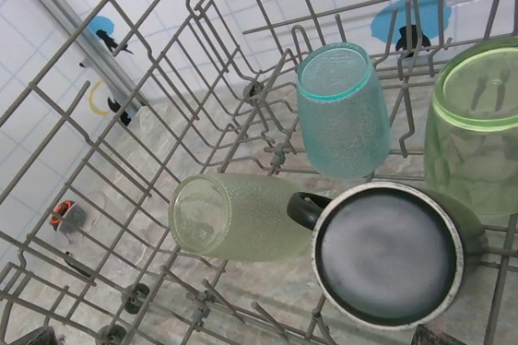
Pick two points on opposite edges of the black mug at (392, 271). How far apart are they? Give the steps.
True span ≈ 7.6 cm
Edges: (380, 182), (401, 329)
Apparent span = sqrt((401 - 380)^2 + (329 - 182)^2) = 148 px
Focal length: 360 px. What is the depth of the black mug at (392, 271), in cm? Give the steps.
Distance from the camera = focal length * true span / apparent span = 360 * 7.6 / 148 = 18.5 cm
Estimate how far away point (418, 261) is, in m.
0.177
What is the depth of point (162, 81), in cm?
73.8
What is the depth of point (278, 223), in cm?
28.0
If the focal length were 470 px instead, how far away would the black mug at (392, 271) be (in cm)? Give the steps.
Distance from the camera = focal length * true span / apparent span = 470 * 7.6 / 148 = 24.1 cm
